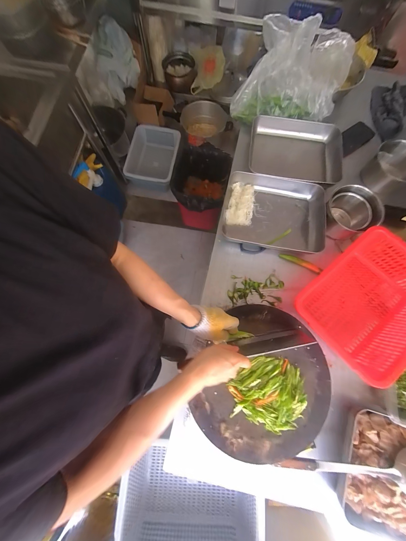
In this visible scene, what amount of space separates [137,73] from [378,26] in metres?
1.459

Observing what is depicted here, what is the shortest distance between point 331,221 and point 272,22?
2.148 ft

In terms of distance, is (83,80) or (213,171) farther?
(83,80)

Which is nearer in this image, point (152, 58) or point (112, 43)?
point (112, 43)

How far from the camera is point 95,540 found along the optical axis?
0.811 metres

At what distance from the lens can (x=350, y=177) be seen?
0.743m

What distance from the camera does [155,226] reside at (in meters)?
1.517

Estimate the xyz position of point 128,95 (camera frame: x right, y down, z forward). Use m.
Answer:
(-0.569, -1.341, 1.543)

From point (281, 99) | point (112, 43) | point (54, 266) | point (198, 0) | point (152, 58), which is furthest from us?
point (152, 58)

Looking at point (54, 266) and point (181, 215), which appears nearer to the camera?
point (54, 266)

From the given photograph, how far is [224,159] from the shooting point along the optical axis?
1.143 m

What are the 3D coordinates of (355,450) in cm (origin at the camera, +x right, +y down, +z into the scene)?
(35.5, 42.0, 46.9)

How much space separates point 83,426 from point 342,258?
604 millimetres

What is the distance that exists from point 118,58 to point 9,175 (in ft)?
5.931

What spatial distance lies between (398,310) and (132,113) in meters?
1.908

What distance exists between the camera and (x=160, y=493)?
0.779 meters

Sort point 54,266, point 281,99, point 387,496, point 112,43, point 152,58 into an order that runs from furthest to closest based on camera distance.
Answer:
1. point 152,58
2. point 112,43
3. point 281,99
4. point 387,496
5. point 54,266

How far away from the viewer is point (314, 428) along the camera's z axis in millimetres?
456

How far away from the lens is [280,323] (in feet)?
1.703

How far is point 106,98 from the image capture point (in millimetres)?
1398

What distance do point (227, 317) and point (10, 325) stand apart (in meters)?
0.371

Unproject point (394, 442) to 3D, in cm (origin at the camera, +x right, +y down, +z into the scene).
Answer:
(42.9, 38.6, 45.2)

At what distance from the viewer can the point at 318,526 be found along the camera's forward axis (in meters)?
0.972
